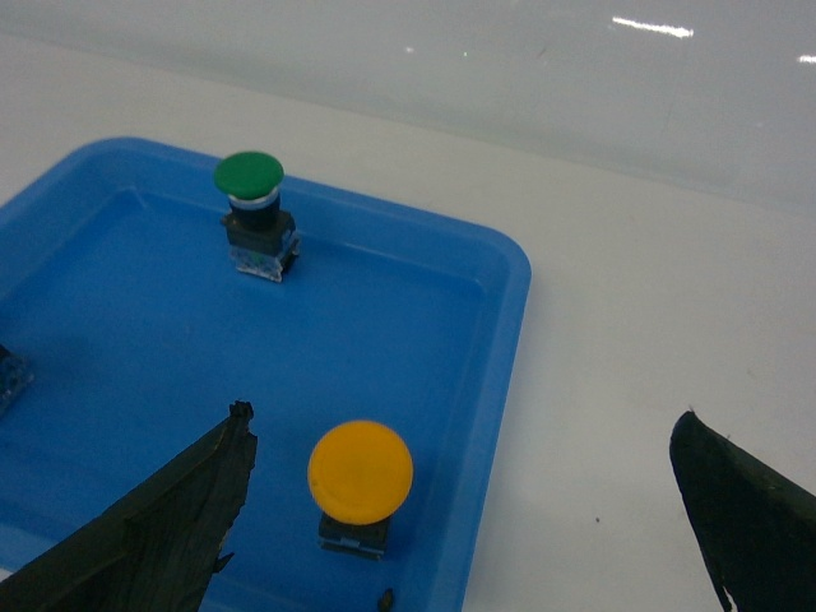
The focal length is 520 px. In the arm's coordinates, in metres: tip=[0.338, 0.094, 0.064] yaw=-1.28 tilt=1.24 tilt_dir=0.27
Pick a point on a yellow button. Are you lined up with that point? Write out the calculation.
Yellow button: pixel (360, 471)
Spot straight below the gripper: (418, 598)
Gap right in the picture: about -0.024 m
Gap up in the picture: about 0.030 m
Picture right, in the arm's axes = (cos(yaw), sin(yaw)) = (cos(-1.28), sin(-1.28)) = (0.287, -0.958)
Picture up, in the arm's axes = (-sin(yaw), cos(yaw)) = (0.958, 0.287)
Move = gap right * picture right + gap up * picture up = -0.024 * (0.287, -0.958) + 0.030 * (0.958, 0.287) = (0.022, 0.032) m
New position = tip + move = (0.338, 0.094) + (0.022, 0.032) = (0.360, 0.126) m
Distance to move = sqrt(0.022^2 + 0.032^2) = 0.039 m
Lined up (within 0.02 m)? 0.039 >= 0.02, so no
